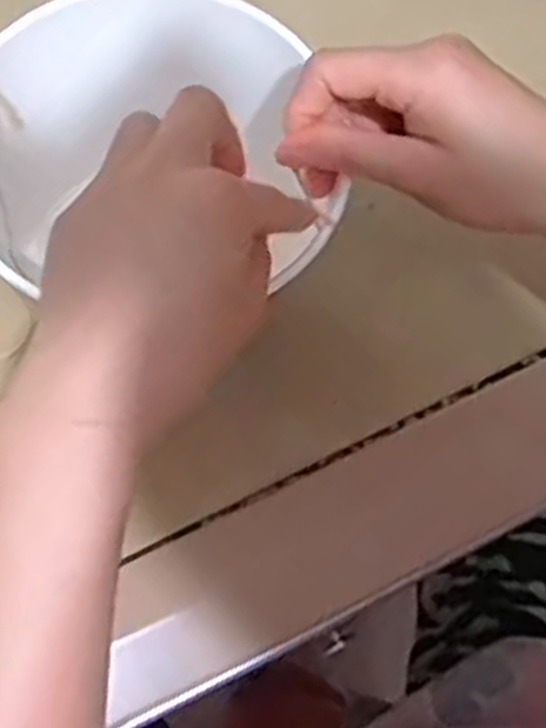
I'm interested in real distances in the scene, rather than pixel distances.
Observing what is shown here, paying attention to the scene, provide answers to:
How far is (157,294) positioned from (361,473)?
0.262 m

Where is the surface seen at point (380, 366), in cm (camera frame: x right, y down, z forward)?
(5.6, -0.1, 51.0)

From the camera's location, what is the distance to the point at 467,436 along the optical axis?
509 mm

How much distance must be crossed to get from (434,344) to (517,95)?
197 millimetres

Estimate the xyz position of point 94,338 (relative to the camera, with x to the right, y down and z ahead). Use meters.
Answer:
(-0.053, -0.008, 0.266)

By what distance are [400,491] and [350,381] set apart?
61mm

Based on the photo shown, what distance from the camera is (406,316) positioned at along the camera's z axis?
19.98 inches

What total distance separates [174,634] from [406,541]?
134mm

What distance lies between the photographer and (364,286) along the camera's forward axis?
0.506m

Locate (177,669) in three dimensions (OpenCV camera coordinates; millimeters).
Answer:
(-45, 133, 428)

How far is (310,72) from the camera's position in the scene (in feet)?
1.111

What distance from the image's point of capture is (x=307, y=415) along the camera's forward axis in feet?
1.657

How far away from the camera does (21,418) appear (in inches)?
10.42

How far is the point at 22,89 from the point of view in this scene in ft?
1.309

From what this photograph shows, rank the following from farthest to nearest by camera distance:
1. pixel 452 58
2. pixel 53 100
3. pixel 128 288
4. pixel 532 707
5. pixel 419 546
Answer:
pixel 532 707
pixel 419 546
pixel 53 100
pixel 452 58
pixel 128 288

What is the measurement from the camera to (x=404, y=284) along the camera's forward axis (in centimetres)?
50.4

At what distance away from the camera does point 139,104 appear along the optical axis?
1.368 ft

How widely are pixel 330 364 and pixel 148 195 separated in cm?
24.1

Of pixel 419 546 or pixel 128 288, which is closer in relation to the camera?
pixel 128 288

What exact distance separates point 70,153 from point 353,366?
0.192m

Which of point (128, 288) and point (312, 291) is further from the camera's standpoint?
point (312, 291)

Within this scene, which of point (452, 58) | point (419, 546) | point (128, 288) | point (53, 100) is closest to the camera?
point (128, 288)
